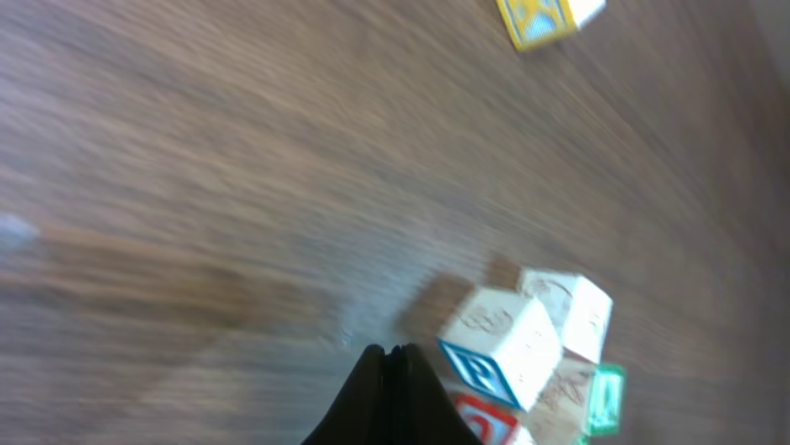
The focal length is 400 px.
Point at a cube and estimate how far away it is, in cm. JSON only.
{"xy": [500, 345], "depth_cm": 13.7}
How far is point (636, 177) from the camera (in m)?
0.26
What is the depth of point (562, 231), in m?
0.21
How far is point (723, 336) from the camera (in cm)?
38.0
